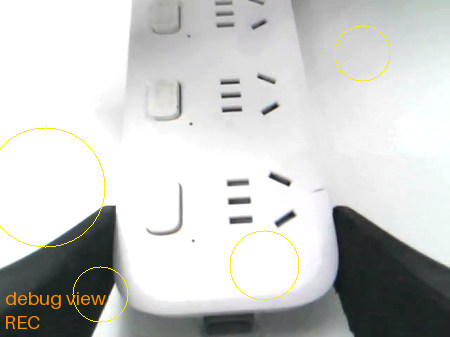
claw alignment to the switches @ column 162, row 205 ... Left 2.1 centimetres, up 1.9 centimetres
